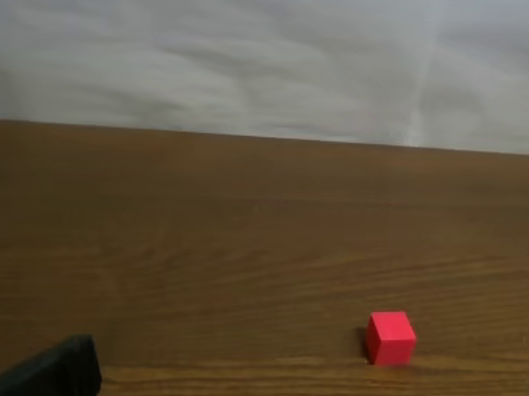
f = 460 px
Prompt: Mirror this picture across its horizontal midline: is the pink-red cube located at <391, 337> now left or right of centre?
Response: Right.

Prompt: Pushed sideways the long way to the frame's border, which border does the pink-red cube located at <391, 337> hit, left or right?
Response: Left.

